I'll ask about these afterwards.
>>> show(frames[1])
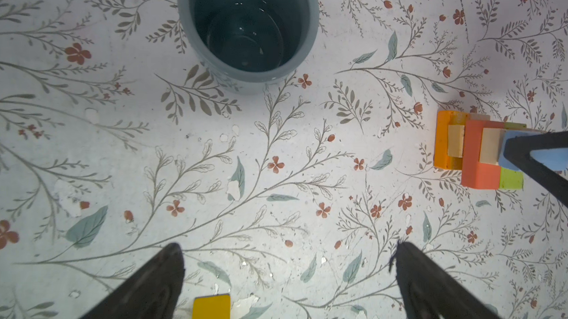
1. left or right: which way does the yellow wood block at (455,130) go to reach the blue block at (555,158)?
right
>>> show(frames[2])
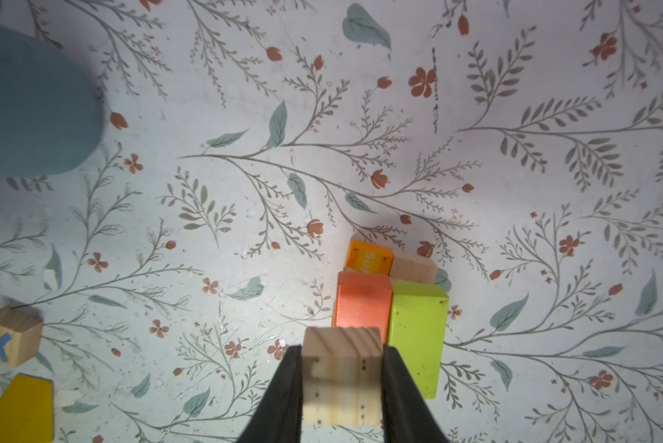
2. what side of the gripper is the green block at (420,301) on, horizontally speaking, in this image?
right
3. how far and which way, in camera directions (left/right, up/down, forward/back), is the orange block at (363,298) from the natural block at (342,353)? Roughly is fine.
right by 1 cm / up by 0 cm / forward by 5 cm
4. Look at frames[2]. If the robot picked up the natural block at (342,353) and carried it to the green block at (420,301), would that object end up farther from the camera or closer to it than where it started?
farther
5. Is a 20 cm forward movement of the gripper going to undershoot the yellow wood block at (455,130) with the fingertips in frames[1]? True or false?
false
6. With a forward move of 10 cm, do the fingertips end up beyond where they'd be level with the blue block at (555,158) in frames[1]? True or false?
true
